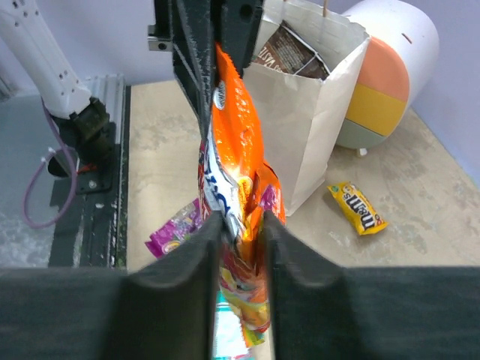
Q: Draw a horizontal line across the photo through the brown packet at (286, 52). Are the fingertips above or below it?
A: Below
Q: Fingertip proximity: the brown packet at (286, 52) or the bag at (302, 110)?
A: The bag
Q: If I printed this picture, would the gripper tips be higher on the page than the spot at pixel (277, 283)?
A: Yes
